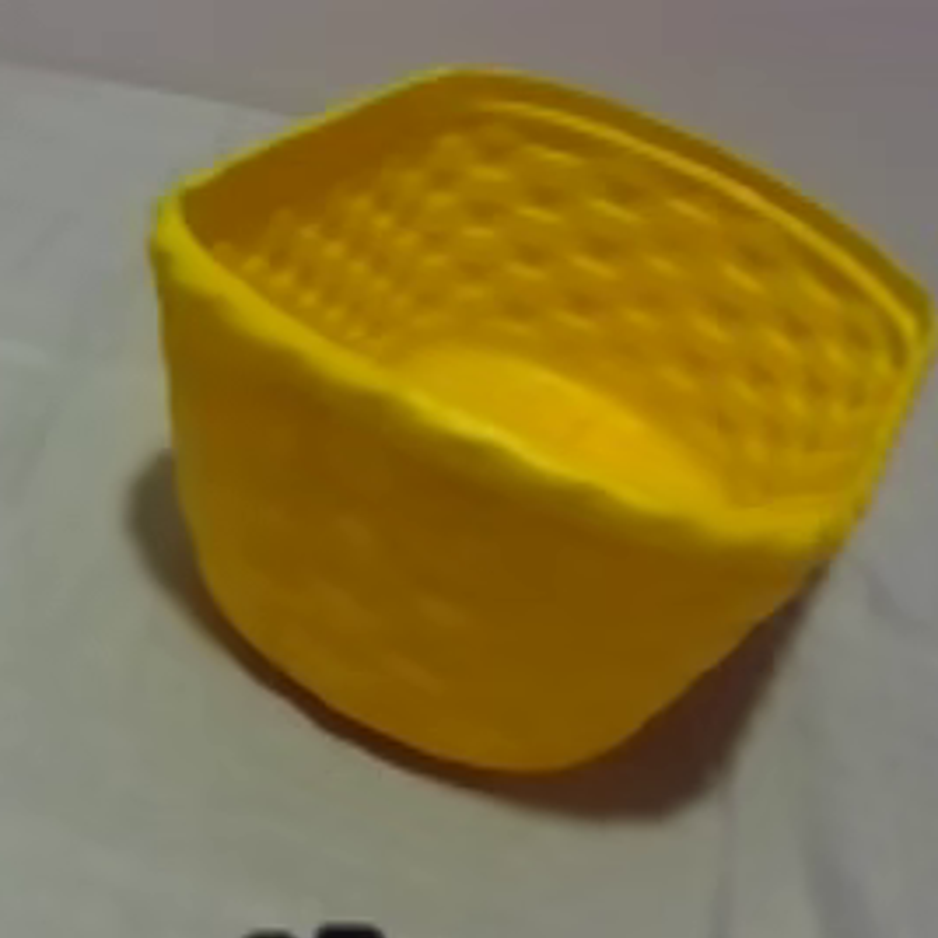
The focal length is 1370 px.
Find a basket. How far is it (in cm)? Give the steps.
Location: (484, 579)
Edges: (152, 244), (810, 573)
Span in pixels = sqrt((810 - 152)**2 + (573 - 244)**2) = 736 px
True span ~ 16.1 cm
Depth = focal length * true span / span in pixels = 1370 * 16.1 / 736 = 30.0 cm
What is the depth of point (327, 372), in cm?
27.0
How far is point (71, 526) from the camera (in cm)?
37.7
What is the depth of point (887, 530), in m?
0.468
